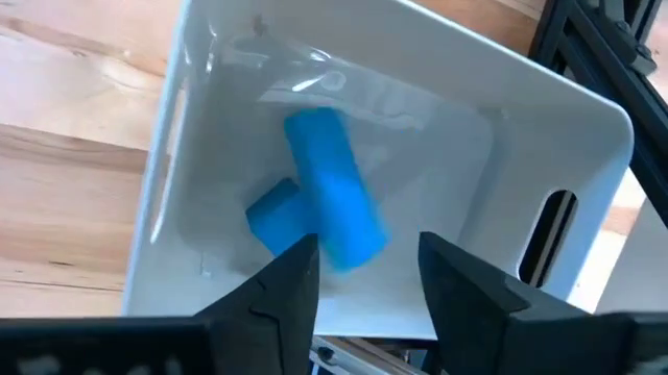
[INFO] fingertip offset to the white bin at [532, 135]: 10.3 cm to the right / 1.5 cm up / 10.2 cm forward
